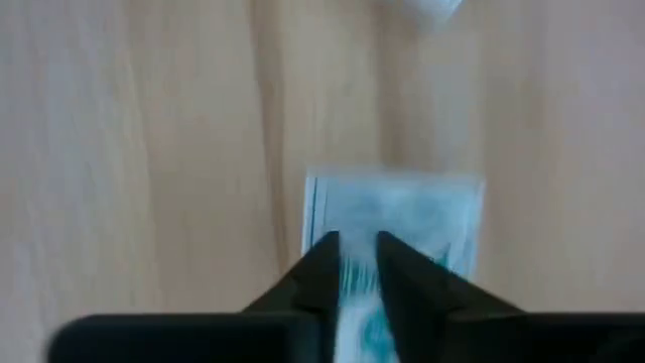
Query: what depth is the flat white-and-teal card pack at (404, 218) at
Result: 134 millimetres.
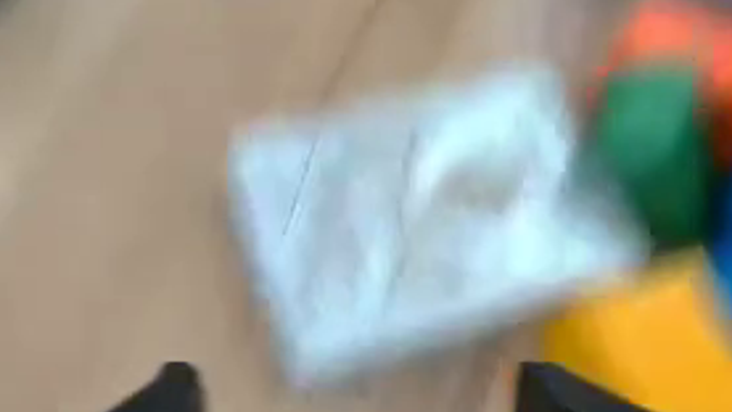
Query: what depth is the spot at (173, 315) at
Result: 217 millimetres.
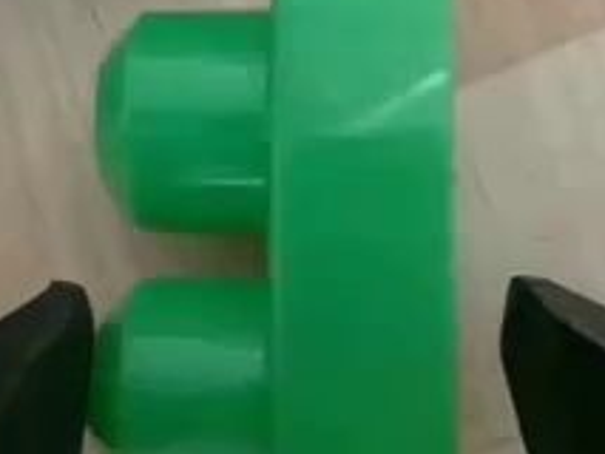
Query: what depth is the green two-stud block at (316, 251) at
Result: 90 millimetres.
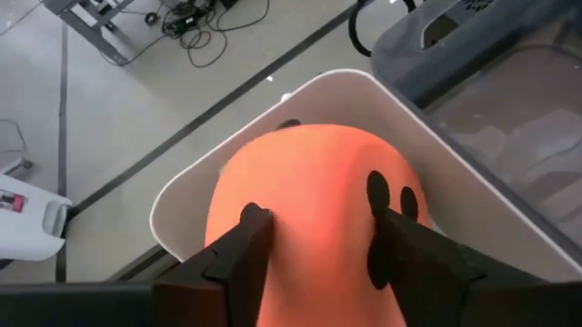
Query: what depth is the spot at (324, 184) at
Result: 99 millimetres.
